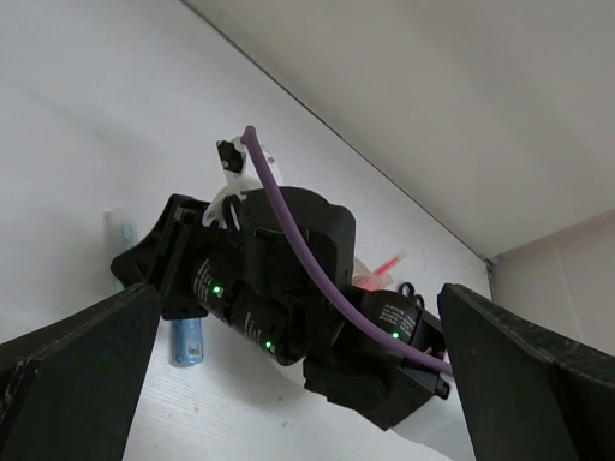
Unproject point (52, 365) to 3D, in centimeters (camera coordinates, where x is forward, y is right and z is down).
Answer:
(9.1, -5.0, 2.6)

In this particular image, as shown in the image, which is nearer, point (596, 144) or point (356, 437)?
point (356, 437)

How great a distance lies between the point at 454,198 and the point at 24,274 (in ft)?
2.631

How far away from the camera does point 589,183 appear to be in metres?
0.898

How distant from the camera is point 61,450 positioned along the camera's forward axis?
0.309 ft

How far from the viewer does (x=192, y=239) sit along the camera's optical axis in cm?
35.8

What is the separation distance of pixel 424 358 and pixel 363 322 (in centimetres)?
5.1

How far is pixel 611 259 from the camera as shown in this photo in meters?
0.947

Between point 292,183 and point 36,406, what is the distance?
0.613 m

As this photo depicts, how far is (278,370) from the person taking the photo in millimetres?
505

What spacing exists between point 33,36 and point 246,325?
15.21 inches

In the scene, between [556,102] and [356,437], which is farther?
[556,102]

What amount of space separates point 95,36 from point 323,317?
451 mm

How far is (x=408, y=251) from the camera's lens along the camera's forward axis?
85.4cm

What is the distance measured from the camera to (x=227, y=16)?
721 millimetres

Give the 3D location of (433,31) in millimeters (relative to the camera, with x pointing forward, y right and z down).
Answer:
(702, 187, -297)

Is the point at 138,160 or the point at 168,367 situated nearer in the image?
the point at 168,367

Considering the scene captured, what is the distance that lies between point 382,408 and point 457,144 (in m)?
0.667

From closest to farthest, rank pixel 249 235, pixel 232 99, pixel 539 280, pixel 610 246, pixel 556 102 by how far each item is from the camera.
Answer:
pixel 249 235 → pixel 232 99 → pixel 556 102 → pixel 610 246 → pixel 539 280

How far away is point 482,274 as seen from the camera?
3.451ft

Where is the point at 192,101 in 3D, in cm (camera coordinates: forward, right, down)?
(61.1, -14.8, -16.6)

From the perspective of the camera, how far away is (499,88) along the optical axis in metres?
0.762

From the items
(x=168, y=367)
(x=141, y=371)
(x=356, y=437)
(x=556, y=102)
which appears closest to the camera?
(x=141, y=371)
